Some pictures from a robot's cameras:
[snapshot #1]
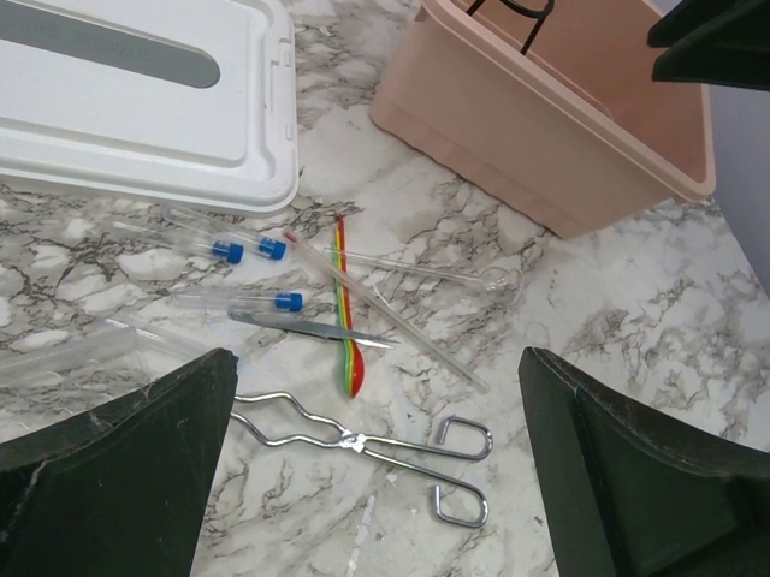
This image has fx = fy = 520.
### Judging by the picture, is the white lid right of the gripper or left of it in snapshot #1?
left

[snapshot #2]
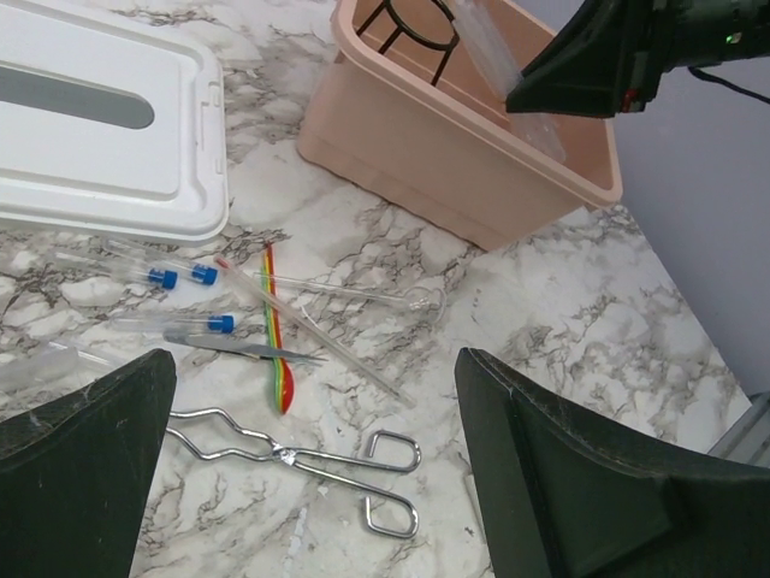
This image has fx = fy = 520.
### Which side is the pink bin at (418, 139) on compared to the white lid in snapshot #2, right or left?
right

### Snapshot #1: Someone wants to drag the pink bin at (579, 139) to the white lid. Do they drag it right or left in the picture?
left

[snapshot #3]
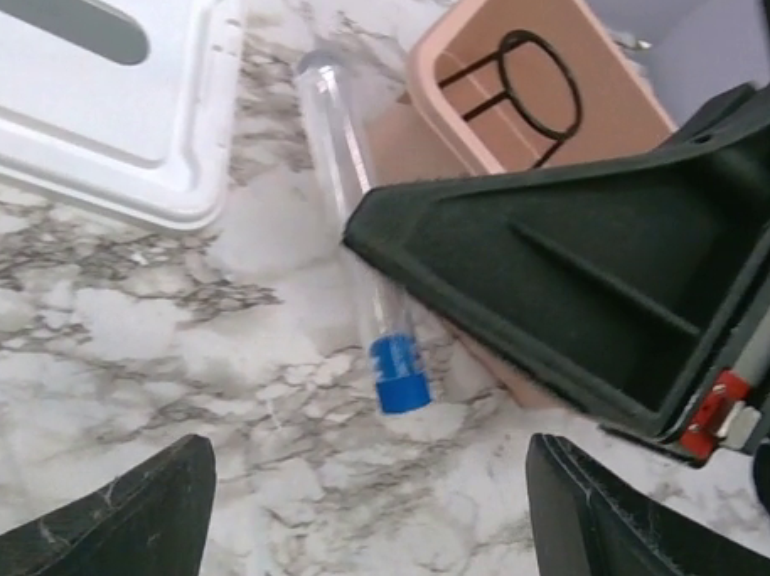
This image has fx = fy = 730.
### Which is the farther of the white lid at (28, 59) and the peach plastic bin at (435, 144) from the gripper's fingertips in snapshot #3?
white lid

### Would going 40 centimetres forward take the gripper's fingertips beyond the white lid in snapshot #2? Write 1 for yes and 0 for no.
1

